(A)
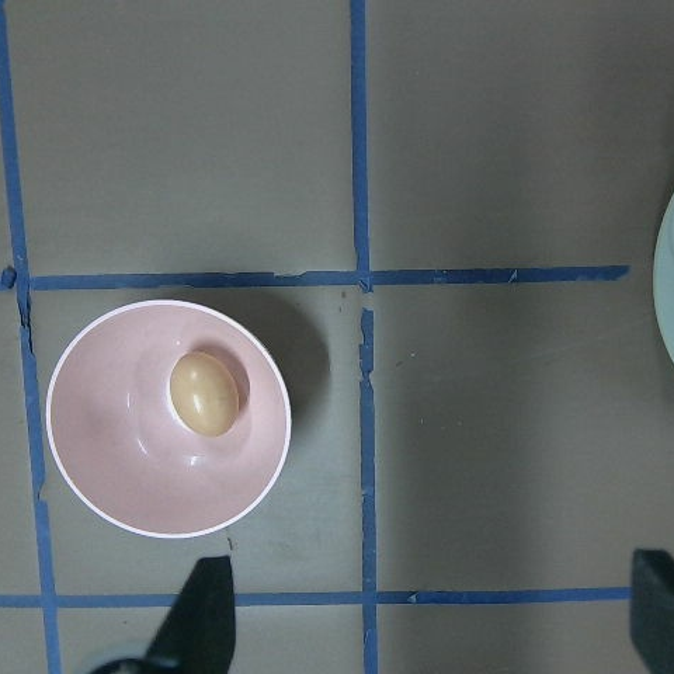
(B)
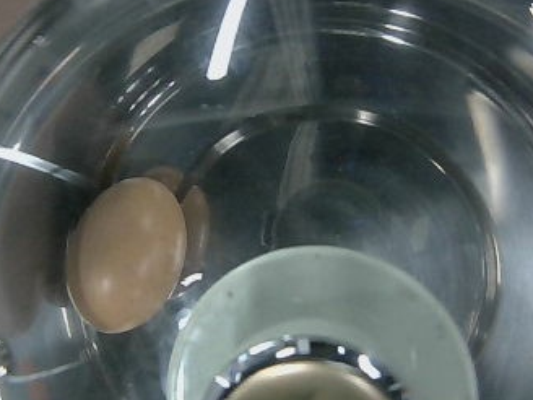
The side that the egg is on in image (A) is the left.
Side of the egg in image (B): left.
